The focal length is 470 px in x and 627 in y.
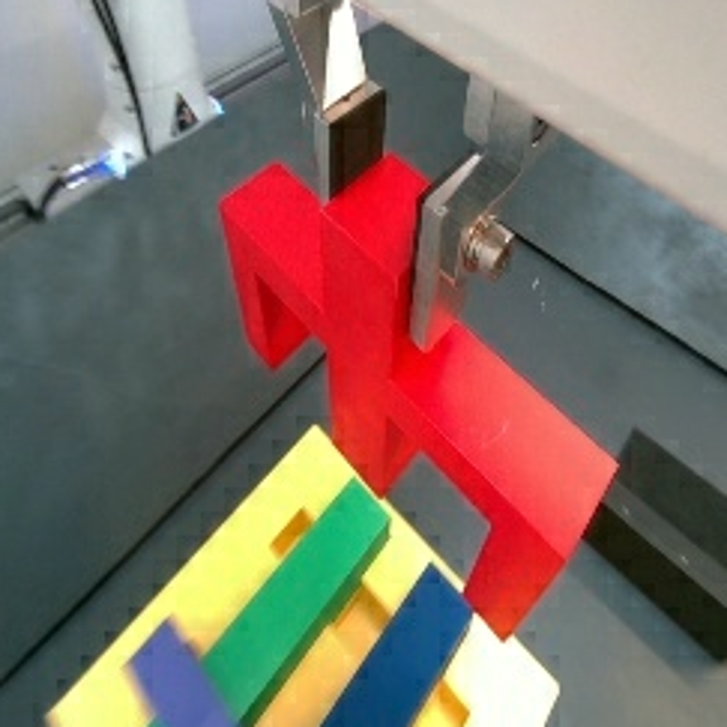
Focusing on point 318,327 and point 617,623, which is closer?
point 318,327

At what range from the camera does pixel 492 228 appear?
118mm

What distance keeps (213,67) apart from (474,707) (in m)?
0.86

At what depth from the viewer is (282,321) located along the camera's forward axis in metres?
0.23

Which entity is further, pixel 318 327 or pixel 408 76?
pixel 408 76

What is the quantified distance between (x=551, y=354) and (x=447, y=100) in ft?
0.94

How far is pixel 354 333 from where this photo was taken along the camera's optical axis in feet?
0.53

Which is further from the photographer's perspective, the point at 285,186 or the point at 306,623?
the point at 306,623

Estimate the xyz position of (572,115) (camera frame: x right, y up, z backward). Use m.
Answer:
(0.029, 0.026, -0.065)

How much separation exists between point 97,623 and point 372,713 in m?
0.24

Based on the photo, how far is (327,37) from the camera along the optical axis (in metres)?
0.13

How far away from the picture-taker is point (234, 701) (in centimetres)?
26.6

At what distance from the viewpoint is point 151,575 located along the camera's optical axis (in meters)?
0.39

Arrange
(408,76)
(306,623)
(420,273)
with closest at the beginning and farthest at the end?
(420,273) < (306,623) < (408,76)

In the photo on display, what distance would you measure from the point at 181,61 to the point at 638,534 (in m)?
0.56

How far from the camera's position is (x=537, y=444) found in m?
0.15

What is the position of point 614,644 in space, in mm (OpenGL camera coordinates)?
(194, -163, -358)

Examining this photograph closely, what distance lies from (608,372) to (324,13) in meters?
0.47

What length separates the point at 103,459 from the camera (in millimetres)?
381

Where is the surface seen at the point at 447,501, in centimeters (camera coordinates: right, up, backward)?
(7.5, -9.3, -42.1)

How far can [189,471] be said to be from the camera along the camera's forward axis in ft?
1.37

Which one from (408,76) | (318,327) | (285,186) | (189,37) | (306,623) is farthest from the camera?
(408,76)

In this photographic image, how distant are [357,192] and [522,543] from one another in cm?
9.5
